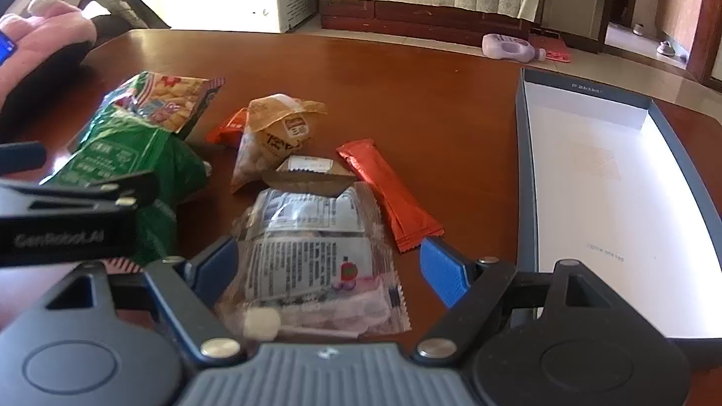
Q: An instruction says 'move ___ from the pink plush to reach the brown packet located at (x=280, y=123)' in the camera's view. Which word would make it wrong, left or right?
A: Left.
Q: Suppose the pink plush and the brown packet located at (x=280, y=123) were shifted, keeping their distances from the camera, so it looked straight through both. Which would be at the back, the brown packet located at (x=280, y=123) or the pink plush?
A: The pink plush.
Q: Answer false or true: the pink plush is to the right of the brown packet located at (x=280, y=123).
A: False.
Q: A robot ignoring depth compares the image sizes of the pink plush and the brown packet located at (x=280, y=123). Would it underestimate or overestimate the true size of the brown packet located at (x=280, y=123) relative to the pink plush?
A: Overestimate.
